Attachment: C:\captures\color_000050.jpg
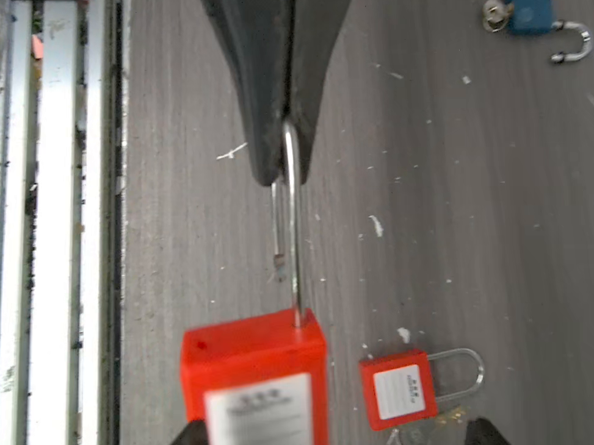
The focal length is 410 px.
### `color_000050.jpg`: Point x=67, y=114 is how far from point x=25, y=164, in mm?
about 41 mm

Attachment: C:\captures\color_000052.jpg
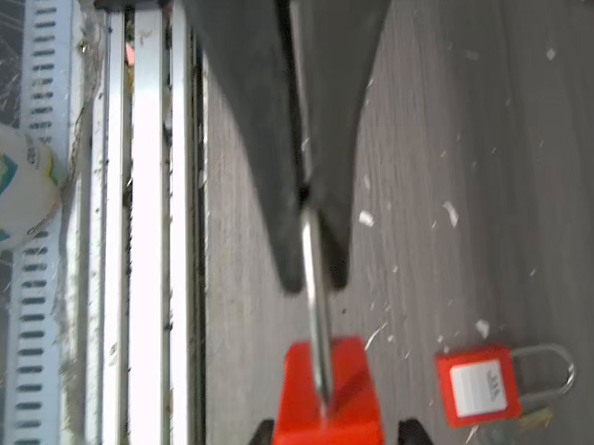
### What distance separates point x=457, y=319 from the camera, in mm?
about 271 mm

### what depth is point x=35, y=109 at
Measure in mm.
about 332 mm

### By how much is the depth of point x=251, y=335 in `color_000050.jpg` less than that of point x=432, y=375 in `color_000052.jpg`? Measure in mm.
152 mm

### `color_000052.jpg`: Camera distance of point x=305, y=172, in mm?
about 81 mm

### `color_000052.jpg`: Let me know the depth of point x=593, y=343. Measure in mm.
about 254 mm

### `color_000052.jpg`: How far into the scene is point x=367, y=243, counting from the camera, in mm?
about 286 mm

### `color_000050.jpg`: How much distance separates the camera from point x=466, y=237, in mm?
about 299 mm

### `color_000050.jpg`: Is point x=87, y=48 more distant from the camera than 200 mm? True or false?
true

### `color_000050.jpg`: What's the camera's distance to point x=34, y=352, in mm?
about 288 mm

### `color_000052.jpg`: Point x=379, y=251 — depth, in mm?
about 284 mm

